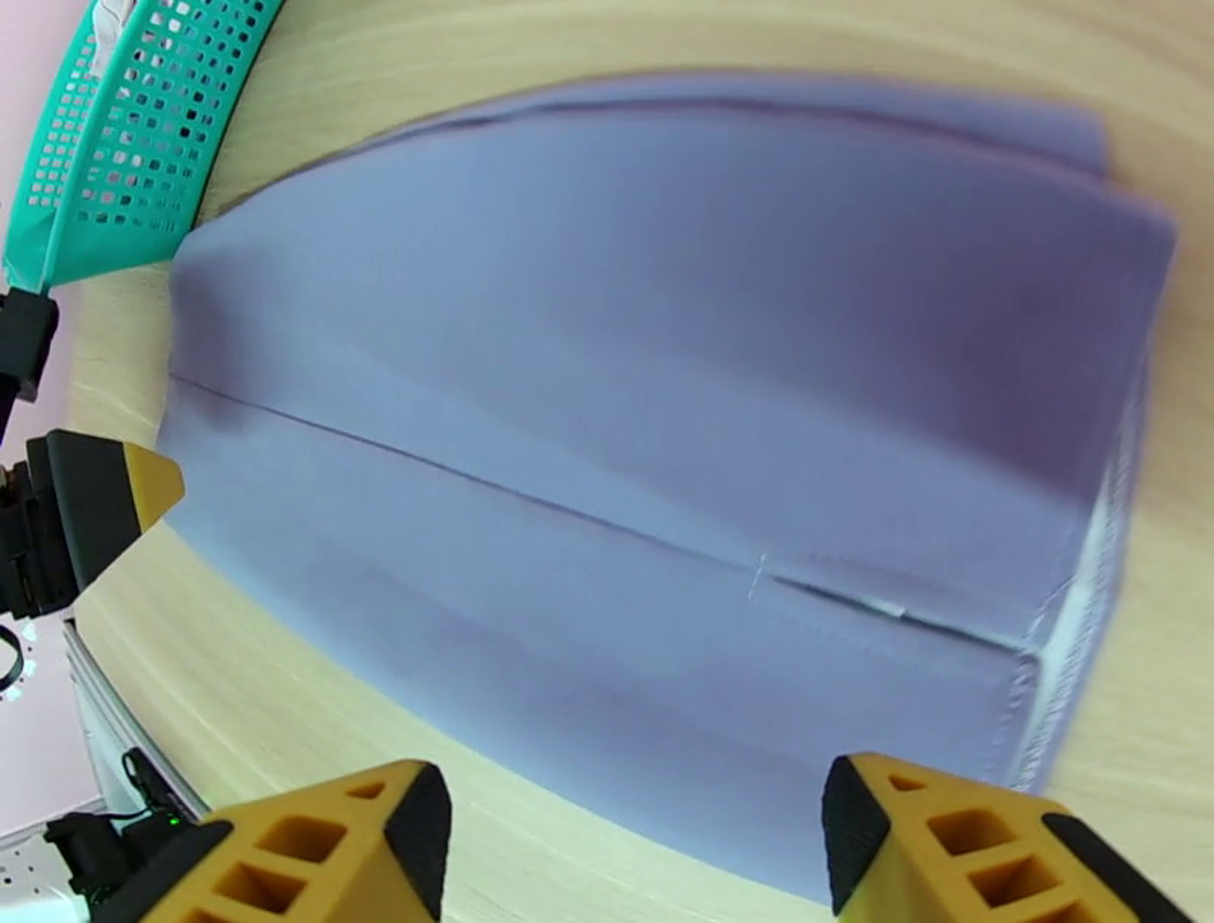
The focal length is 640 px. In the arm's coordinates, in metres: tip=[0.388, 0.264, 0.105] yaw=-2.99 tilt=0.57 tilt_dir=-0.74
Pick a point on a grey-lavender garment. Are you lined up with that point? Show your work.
Grey-lavender garment: at (571, 383)
Spot straight below the gripper: (760, 635)
Gap right in the image ≈ -0.058 m
Gap up in the image ≈ 0.074 m
Image right, in the arm's axes = (cos(yaw), sin(yaw)) = (cos(-2.99), sin(-2.99)) = (-0.989, -0.151)
Image up, in the arm's axes = (-sin(yaw), cos(yaw)) = (0.151, -0.989)
Move = gap right × image right + gap up × image up = -0.058 × (-0.989, -0.151) + 0.074 × (0.151, -0.989) = (0.069, -0.064) m
Goal = tip + move = (0.388, 0.264) + (0.069, -0.064) = (0.457, 0.200) m
Length of the move = √(0.069² + (-0.064)²) = 0.094 m
Lined up (within 0.02 m)? 0.094 ≥ 0.02, so no
